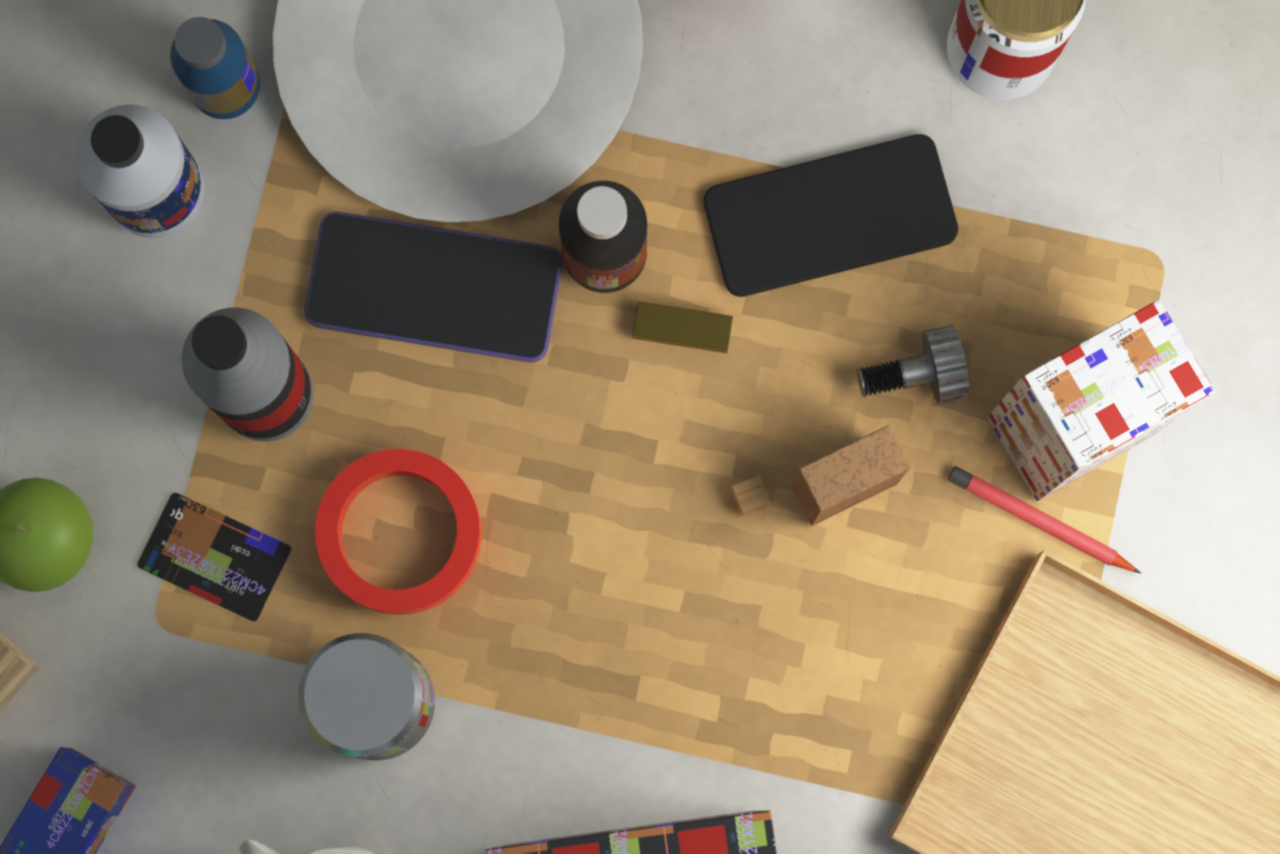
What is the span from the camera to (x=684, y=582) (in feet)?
5.572

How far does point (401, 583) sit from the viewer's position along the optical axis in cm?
169.8

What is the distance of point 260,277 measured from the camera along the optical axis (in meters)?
1.727

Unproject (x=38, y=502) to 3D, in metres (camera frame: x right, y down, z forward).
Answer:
(-0.373, 0.047, 1.644)

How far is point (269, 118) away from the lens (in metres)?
1.743

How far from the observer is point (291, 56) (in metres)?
1.734

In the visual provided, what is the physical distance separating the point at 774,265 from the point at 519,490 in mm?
220

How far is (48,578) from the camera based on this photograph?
5.413 feet

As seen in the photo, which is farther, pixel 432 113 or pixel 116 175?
pixel 432 113

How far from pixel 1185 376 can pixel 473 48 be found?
1.706 feet

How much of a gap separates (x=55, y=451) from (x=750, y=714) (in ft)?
1.571

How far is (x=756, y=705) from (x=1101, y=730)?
219 mm

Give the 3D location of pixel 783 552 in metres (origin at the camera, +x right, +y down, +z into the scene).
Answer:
(0.092, 0.081, 1.701)

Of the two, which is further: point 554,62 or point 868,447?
point 554,62

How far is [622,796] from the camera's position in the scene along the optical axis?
1679 millimetres

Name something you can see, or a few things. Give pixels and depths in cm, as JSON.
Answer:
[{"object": "box", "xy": [1099, 400], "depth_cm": 154.7}]

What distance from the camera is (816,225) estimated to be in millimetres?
1723
